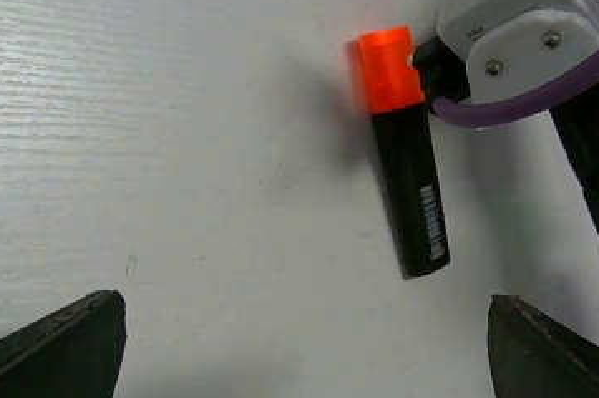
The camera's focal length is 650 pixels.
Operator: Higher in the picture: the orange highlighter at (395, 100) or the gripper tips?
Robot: the orange highlighter at (395, 100)
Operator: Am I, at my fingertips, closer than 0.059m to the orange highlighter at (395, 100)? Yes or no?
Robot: no
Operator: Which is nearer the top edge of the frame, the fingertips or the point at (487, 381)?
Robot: the fingertips
